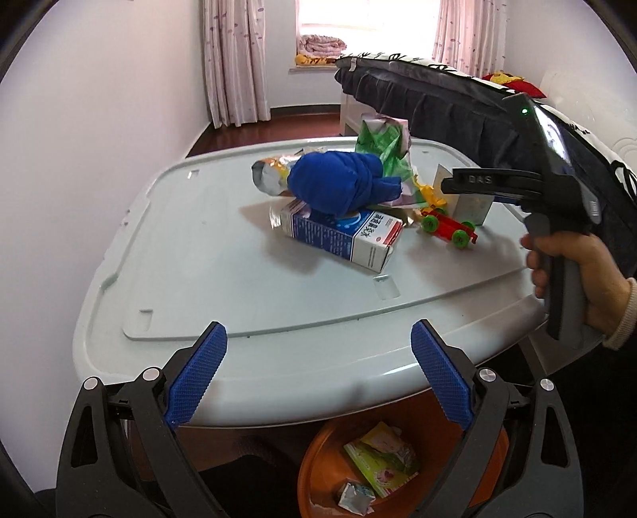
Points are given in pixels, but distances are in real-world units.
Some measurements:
| pixel (116,334) to pixel (143,248) straight line | 4.8 in |
| pixel (116,334) range from camera | 6.4 in |
| pixel (499,219) camera range | 11.6 in |
| camera range to pixel (394,159) | 11.4 in |
| pixel (351,221) camera distance | 9.0 in |
| est. distance pixel (499,219) to pixel (394,159) | 7.4 in |
| pixel (272,177) depth (from camera) | 9.4 in |
| pixel (374,199) to pixel (351,221) dist | 1.3 in |
